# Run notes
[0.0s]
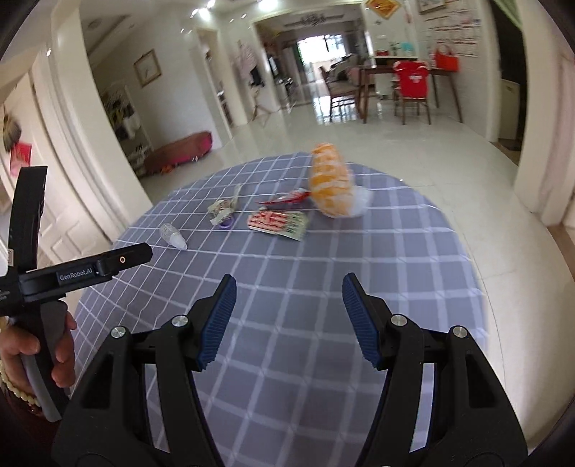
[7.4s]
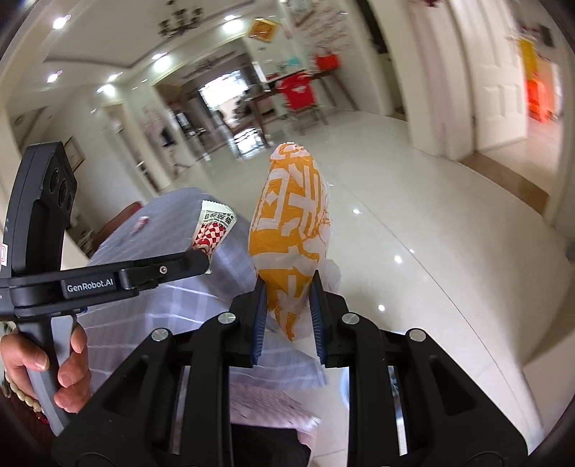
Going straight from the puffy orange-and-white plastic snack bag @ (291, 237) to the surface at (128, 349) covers 0.2m.
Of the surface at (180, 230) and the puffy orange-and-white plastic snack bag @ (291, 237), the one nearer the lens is the puffy orange-and-white plastic snack bag @ (291, 237).
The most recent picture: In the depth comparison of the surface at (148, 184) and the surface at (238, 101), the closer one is the surface at (148, 184).
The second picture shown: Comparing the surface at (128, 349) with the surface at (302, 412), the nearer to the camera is the surface at (128, 349).
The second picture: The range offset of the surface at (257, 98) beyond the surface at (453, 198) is 1.6m.
